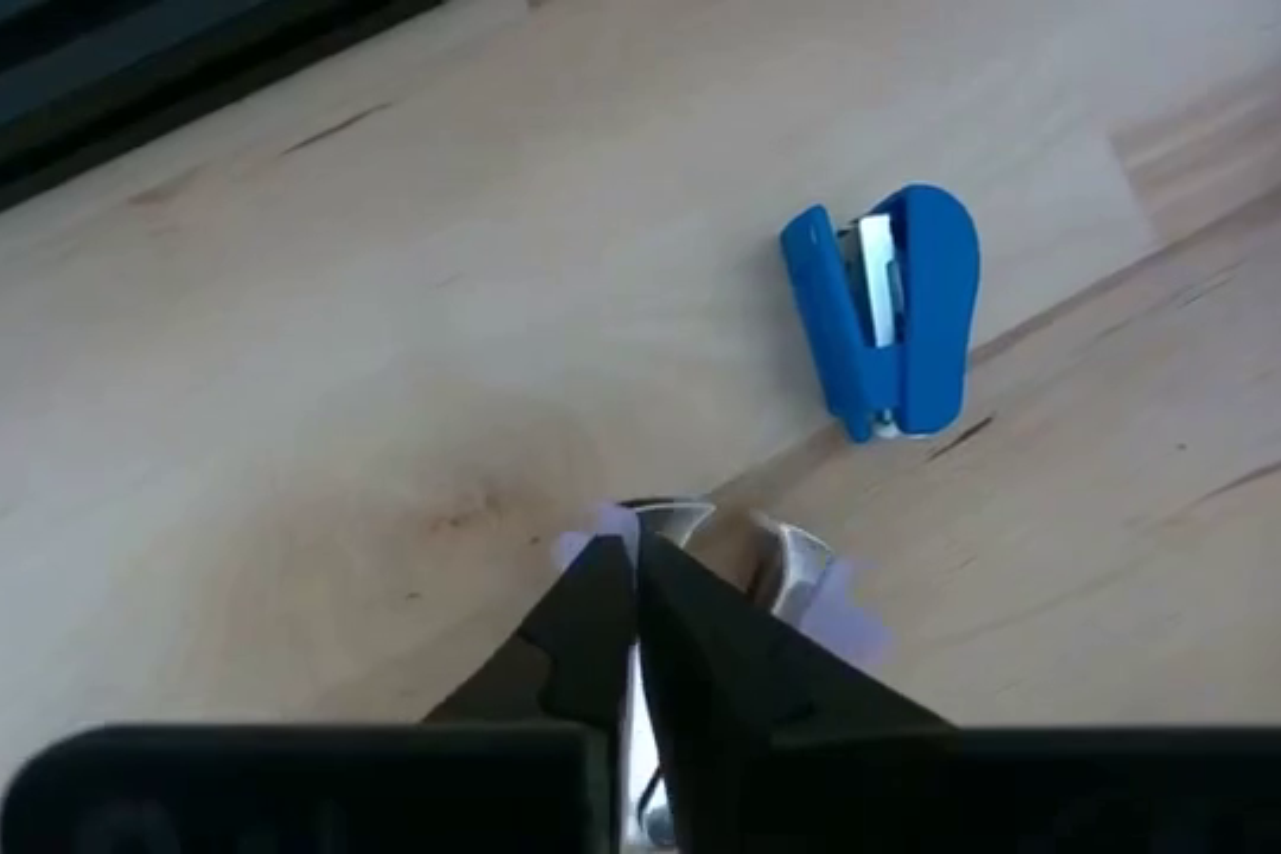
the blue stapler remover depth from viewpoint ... 11.9 centimeters
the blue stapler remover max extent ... 3.6 centimeters
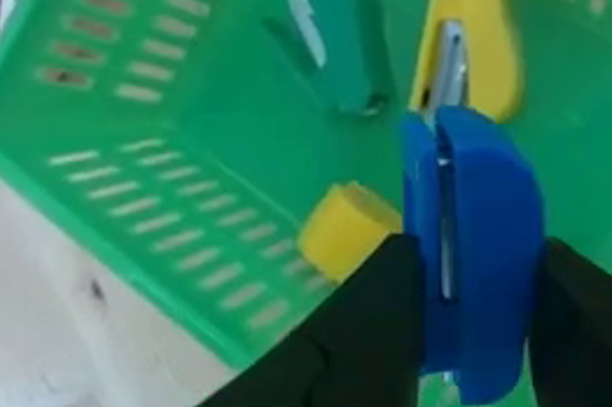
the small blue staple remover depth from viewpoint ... 9.4 centimeters
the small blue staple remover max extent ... 3.8 centimeters
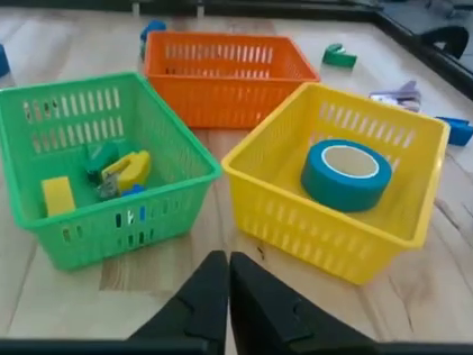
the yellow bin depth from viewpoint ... 19.4 centimeters
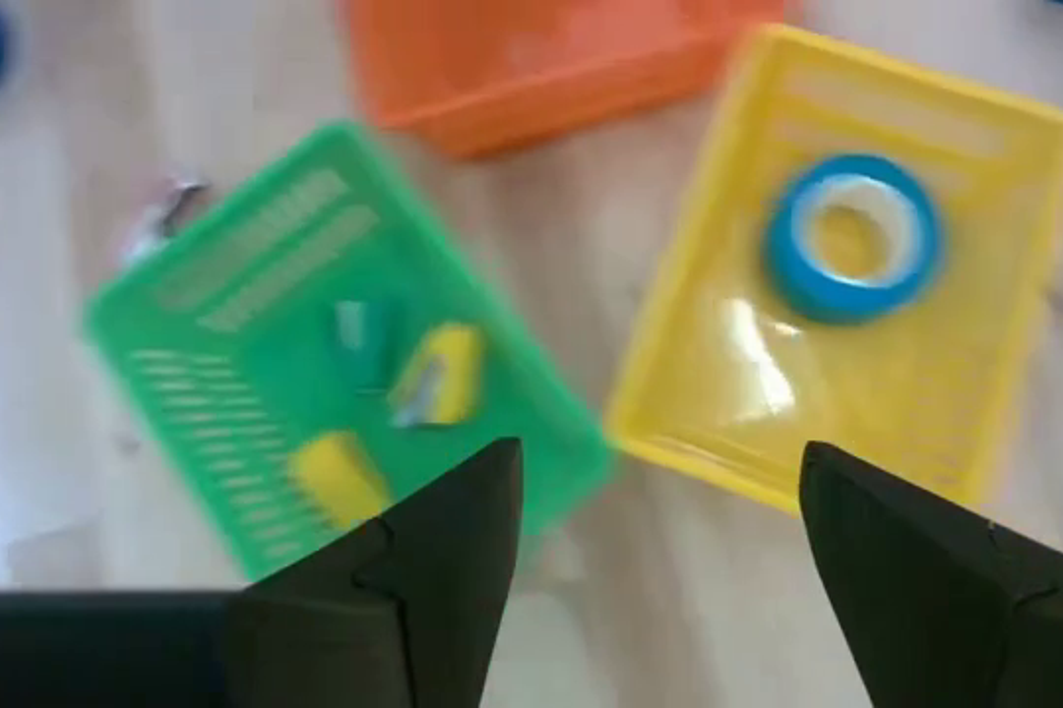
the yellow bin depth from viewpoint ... 25.1 centimeters
